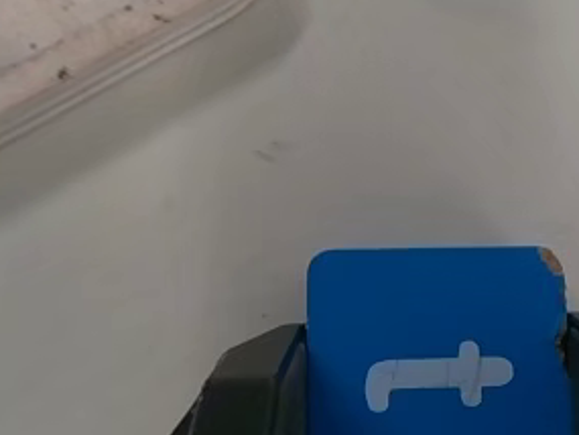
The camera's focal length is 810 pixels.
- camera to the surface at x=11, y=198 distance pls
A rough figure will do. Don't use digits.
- twelve centimetres
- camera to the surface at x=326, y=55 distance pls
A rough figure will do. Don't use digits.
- twelve centimetres
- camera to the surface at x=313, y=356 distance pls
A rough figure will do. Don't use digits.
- nine centimetres
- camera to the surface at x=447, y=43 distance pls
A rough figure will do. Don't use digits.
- twelve centimetres
